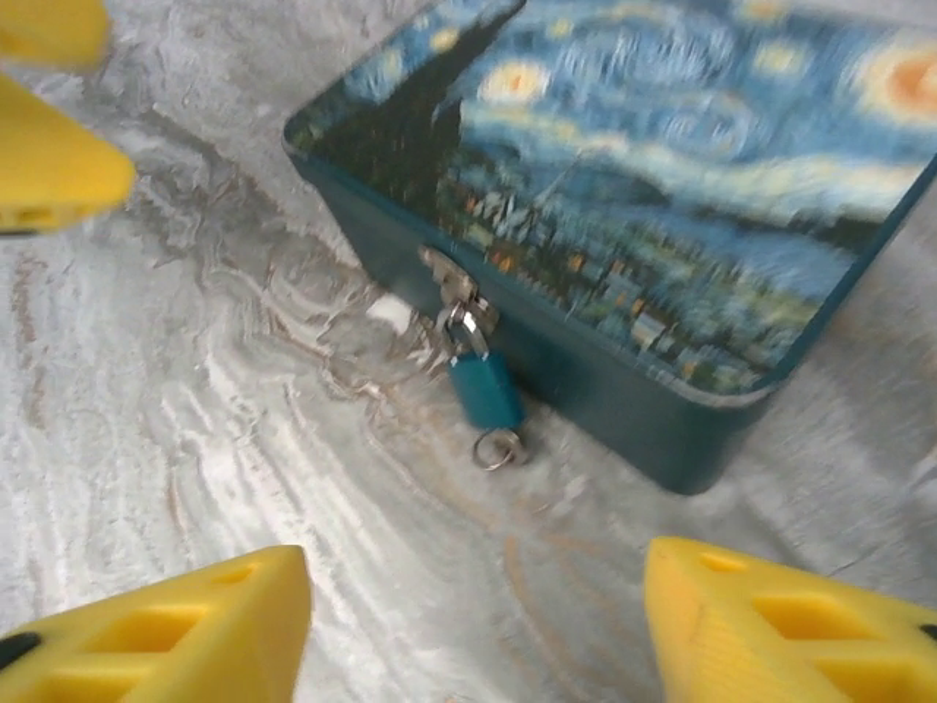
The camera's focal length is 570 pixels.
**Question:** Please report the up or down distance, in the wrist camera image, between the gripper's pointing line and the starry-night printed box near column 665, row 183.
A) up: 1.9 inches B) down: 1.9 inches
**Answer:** A

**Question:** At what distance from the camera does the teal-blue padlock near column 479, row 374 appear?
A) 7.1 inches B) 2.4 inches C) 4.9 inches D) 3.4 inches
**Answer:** A

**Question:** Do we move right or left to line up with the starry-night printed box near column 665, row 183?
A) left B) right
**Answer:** B

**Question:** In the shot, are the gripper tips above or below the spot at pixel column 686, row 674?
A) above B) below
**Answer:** A

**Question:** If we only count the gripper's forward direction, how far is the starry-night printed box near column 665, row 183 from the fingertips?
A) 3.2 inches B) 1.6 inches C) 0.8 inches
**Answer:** A

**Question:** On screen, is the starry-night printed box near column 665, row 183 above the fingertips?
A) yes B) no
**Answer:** A

